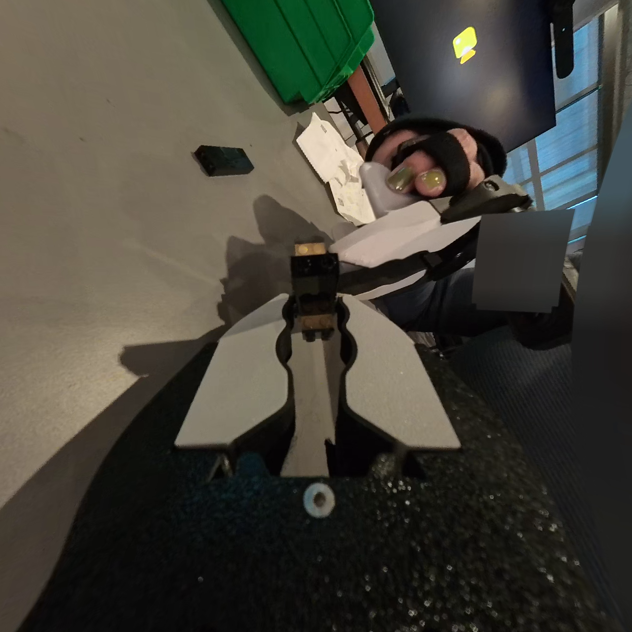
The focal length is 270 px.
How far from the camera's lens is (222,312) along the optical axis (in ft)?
0.462

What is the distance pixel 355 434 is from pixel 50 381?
9.1 centimetres

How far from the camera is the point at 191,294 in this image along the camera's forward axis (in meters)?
0.129

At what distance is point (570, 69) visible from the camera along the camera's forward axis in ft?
6.520

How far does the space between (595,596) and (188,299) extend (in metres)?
0.307

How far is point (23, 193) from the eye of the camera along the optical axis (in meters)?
0.090

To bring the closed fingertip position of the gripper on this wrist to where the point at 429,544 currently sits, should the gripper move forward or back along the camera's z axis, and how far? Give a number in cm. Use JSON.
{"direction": "back", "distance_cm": 10.0}

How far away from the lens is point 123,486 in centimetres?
5.5

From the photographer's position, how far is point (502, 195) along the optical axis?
0.138 meters

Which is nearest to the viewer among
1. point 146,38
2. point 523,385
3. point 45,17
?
point 45,17

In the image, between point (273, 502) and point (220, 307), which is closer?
point (273, 502)

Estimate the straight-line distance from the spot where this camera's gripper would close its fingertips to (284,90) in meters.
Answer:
0.339

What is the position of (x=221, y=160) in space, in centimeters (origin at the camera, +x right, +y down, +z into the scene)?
(-6.3, -10.4, 17.6)

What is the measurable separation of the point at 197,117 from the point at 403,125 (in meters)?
0.144

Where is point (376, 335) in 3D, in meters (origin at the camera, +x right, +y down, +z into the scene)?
(0.022, 0.007, 0.099)

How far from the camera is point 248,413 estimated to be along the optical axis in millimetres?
70

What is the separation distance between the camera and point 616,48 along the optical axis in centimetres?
265.8

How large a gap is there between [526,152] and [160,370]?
16.290 ft

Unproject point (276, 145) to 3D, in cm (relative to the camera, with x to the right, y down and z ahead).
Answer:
(-4.1, -17.9, 27.9)

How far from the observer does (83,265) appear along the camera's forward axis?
0.096 m

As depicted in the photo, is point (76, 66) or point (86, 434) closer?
point (86, 434)

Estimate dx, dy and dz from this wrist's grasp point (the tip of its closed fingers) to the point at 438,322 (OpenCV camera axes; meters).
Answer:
(0.187, 0.019, 0.261)

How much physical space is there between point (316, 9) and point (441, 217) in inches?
12.60

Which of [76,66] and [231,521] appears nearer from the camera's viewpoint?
[231,521]

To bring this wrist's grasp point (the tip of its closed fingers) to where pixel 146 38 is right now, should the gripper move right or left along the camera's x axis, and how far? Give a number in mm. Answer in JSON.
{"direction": "left", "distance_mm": 109}

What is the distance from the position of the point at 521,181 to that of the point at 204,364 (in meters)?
5.140

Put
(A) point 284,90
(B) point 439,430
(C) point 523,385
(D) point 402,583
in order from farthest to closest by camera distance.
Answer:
(A) point 284,90, (C) point 523,385, (B) point 439,430, (D) point 402,583
